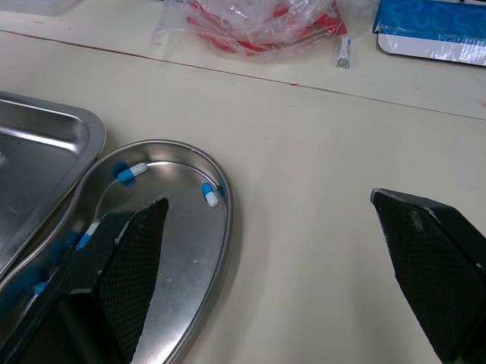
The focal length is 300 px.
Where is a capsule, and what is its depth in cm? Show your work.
Location: (139, 168)
Endpoints: (118, 179), (146, 165)
Size in the image = sqrt((146 - 118)**2 + (179 - 165)**2) = 31 px
Real size ~ 2.3 cm
Distance = focal length * real size / size in the image = 300 * 2.3 / 31 = 22.3 cm
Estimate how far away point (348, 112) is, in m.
0.282
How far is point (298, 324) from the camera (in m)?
0.167
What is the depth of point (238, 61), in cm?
33.4
